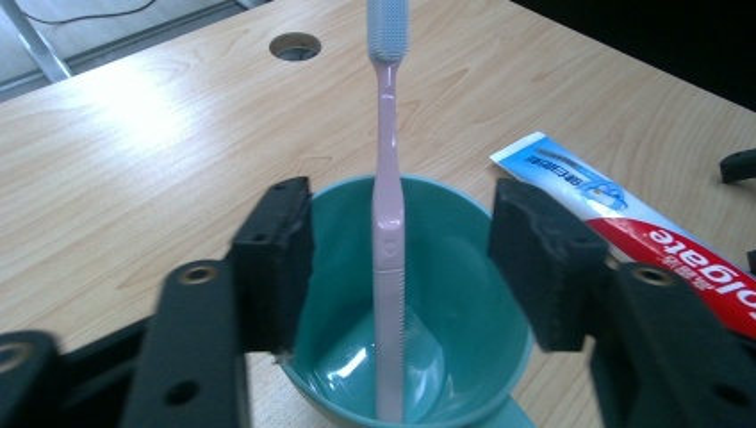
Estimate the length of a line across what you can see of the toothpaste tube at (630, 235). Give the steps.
Actual span ≈ 3.5 cm
Opposite edges: (618, 254), (649, 209)
Apparent span = √((649 - 618)² + (254 - 209)²) = 55 px
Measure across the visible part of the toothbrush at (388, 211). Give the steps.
Actual span ≈ 1.1 cm
Opposite edges: (373, 211), (403, 211)
Apparent span = 403 - 373 = 30 px
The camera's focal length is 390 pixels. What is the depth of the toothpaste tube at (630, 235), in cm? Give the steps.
Distance = focal length · actual span / apparent span = 390 · 3.5 / 55 = 24.8 cm
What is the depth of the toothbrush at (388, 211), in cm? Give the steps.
Distance = focal length · actual span / apparent span = 390 · 1.1 / 30 = 14.3 cm
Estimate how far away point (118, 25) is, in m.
1.40
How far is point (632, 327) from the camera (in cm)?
6.4
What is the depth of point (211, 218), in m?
0.25
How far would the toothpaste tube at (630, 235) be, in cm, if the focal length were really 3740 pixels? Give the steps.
Distance = focal length · actual span / apparent span = 3740 · 3.5 / 55 = 238.0 cm
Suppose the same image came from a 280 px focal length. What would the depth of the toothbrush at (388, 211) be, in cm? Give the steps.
Distance = focal length · actual span / apparent span = 280 · 1.1 / 30 = 10.3 cm
